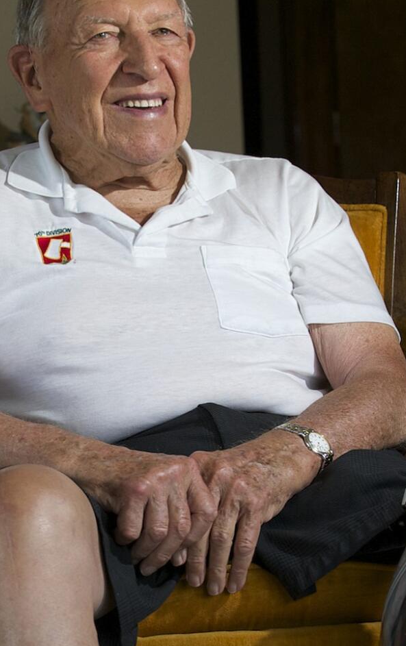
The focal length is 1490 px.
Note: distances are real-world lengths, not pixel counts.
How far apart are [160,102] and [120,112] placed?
0.05 meters

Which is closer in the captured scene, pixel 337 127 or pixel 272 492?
pixel 272 492

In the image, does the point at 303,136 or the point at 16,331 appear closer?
the point at 16,331

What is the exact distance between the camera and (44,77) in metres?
2.02

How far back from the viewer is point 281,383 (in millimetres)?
1816

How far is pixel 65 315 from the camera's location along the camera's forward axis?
1785 millimetres

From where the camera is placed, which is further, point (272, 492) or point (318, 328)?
point (318, 328)

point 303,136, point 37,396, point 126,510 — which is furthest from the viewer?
point 303,136

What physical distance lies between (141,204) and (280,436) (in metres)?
0.45

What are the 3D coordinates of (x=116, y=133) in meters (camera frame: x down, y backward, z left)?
(-0.24, -1.93, 0.11)

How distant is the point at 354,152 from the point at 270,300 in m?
3.75

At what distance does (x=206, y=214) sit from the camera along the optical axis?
1934 mm

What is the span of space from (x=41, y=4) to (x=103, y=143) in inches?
9.1

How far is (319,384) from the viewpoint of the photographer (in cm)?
190

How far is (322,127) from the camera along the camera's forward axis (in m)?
5.49

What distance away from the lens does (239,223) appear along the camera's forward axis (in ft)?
6.34

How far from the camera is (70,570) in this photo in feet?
4.57

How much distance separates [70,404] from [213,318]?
0.21m

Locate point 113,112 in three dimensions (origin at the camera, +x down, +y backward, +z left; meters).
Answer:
(-0.27, -1.93, 0.11)

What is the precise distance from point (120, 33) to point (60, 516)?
2.57 ft

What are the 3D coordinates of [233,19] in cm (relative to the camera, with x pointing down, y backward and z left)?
(-73, -370, -7)

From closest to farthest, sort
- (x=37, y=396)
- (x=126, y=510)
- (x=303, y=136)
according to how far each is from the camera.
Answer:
(x=126, y=510) → (x=37, y=396) → (x=303, y=136)

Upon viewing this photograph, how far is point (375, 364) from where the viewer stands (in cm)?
182
